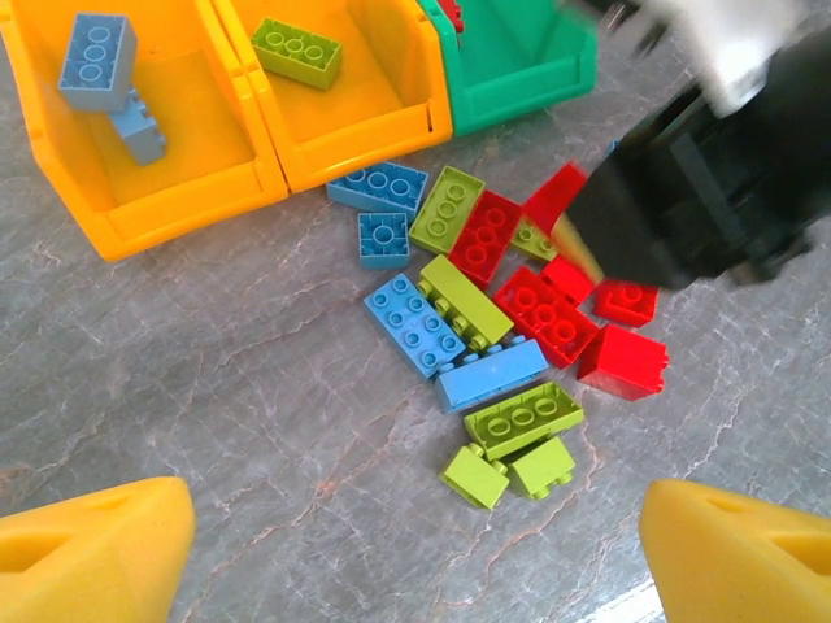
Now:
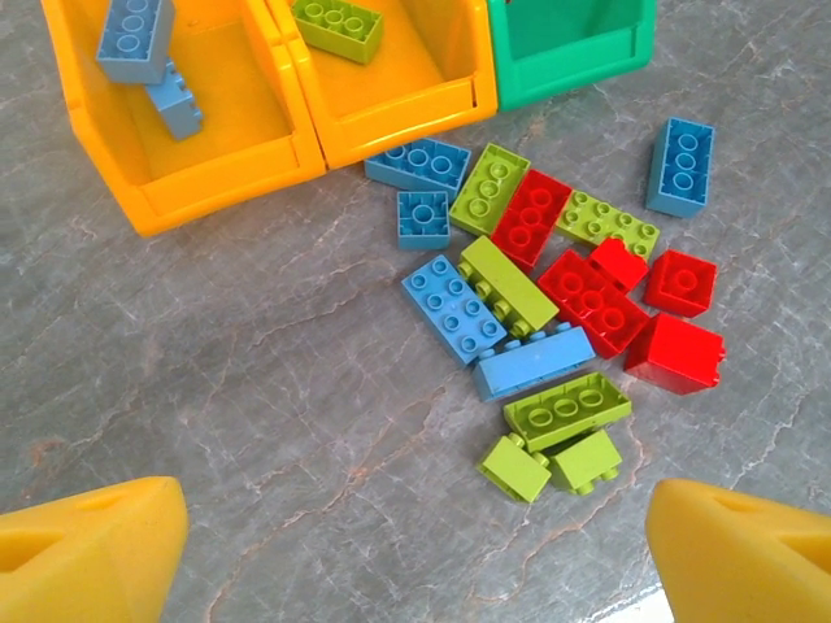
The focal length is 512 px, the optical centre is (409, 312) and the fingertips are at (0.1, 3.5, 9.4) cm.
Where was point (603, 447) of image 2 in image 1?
[557, 452]
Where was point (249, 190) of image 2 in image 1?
[214, 214]
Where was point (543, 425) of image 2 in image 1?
[501, 434]
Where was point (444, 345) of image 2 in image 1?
[406, 360]
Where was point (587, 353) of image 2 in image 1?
[541, 364]
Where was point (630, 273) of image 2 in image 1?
[580, 287]
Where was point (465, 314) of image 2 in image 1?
[425, 330]
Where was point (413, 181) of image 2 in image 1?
[373, 203]
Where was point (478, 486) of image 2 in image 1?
[441, 495]
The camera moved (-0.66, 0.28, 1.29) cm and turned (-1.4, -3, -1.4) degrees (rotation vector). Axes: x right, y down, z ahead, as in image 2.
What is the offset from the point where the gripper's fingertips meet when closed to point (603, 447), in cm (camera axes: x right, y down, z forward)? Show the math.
Same point in image 1: (557, 452)
Lens distortion: small
With the camera's turn undone = (557, 452) rotated by (1.4, 3, 1.4) degrees = (582, 445)
Disparity in x = 582 - 603 = -21 px
Pixels from centre = 582 - 409 = 173 px
Depth = (focal length * move right - pixels from centre * move ahead) / disparity = (512 * (-0.66) - 173 * 1.29) / (-21) = (-337.92 - 223.17) / (-21) = -561.09 / (-21) = 26.7 cm
Right of the camera = (x - centre x) * depth / focal length = (603 - 409) * 26.7 / 512 = 10.1 cm
Down from the camera = (y - centre y) * depth / focal length = (447 - 312) * 26.7 / 512 = 7.0 cm
From the fingertips = (right, down, depth) - fingertips = (10.1, 7.0, 26.7) - (0.1, 3.5, 9.4) = (10.0, 3.5, 17.3) cm
Between the fingers? no
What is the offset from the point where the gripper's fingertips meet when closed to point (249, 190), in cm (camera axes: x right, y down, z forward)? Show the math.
Same point in image 1: (214, 214)
Lens distortion: small
With the camera's turn undone = (214, 214) rotated by (1.4, 3, 1.4) degrees = (246, 199)
Disparity in y = 199 - 190 = 9 px, too small to triangulate
Estimated depth ~ 31.1 cm
Right of the camera = (x - centre x) * depth / focal length = (249 - 409) * 31.1 / 512 = -9.7 cm
Down from the camera = (y - centre y) * depth / focal length = (190 - 312) * 31.1 / 512 = -7.4 cm
From the fingertips = (right, down, depth) - fingertips = (-9.7, -7.4, 31.1) - (0.1, 3.5, 9.4) = (-9.8, -10.9, 21.7) cm
Between the fingers? no
